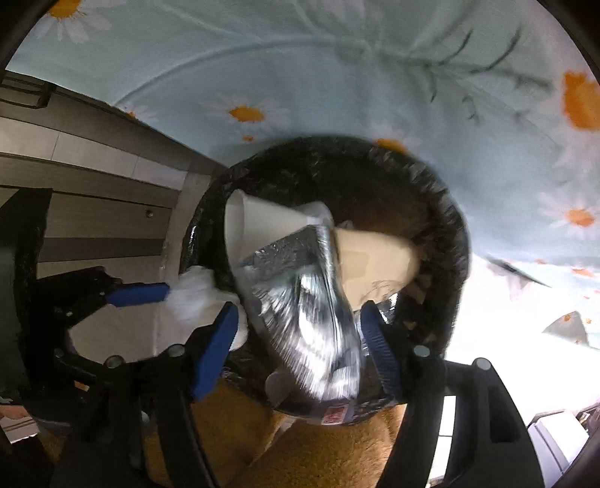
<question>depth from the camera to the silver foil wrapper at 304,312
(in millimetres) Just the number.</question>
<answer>110</answer>
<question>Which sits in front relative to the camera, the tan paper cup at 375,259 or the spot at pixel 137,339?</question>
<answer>tan paper cup at 375,259</answer>
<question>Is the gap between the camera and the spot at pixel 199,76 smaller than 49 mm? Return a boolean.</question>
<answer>False</answer>
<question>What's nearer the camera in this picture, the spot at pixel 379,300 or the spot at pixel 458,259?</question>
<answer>spot at pixel 458,259</answer>
